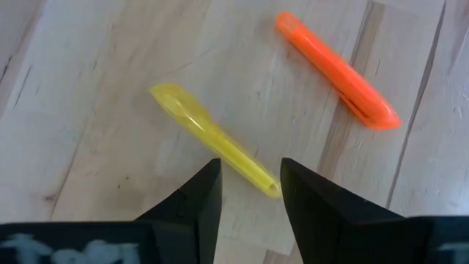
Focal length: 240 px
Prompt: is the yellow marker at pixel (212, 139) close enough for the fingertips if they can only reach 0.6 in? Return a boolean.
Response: False

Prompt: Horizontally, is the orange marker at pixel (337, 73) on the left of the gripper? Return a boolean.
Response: False

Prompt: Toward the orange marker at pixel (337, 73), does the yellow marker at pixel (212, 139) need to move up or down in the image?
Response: Up

